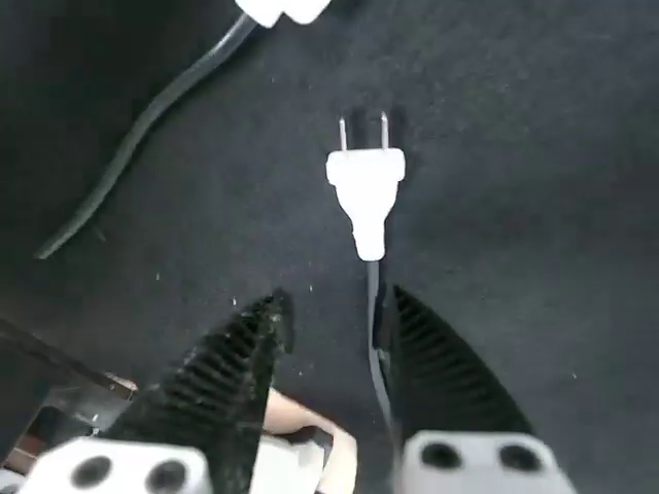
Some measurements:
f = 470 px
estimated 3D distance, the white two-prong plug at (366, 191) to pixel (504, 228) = 5.3 centimetres.
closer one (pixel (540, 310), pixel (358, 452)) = Pixel (540, 310).
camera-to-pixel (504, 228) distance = 16.6 centimetres.
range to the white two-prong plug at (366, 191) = 15.2 centimetres.
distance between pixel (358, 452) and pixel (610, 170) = 18.2 centimetres.
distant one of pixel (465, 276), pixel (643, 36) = Pixel (465, 276).
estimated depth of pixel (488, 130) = 14.7 centimetres.
